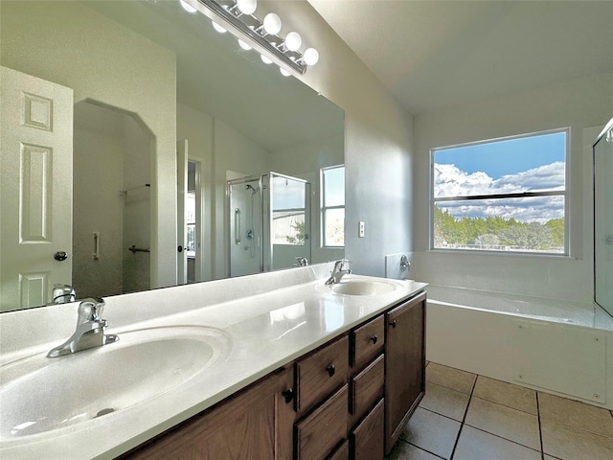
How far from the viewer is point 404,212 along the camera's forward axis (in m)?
3.03

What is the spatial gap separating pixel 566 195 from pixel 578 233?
36cm

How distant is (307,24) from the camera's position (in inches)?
67.0

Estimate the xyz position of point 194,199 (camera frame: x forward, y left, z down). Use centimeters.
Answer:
(115, 47, -13)

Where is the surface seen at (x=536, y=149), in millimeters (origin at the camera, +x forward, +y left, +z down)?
(2648, -2254, -783)

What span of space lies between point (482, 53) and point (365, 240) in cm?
171

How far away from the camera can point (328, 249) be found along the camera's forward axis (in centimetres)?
189

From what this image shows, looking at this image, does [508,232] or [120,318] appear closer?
[120,318]

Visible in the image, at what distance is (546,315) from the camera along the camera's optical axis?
88.8 inches

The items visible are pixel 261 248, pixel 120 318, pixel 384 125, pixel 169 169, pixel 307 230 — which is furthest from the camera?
pixel 384 125

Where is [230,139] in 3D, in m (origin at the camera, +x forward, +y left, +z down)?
(1.31, 0.37, -0.44)

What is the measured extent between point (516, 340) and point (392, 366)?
1.42 metres

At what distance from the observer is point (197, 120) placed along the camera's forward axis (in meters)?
1.15

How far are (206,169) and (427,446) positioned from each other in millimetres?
1822

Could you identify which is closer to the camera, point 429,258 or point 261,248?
point 261,248

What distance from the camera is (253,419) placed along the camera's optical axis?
64 cm

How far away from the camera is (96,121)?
2.79ft

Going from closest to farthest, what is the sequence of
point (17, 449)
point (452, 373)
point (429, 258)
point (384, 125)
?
1. point (17, 449)
2. point (452, 373)
3. point (384, 125)
4. point (429, 258)

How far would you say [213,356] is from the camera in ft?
2.36

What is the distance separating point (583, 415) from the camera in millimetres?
1680

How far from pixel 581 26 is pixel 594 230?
5.24 ft

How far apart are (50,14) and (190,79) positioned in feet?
1.40

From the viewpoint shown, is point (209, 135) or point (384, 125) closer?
point (209, 135)
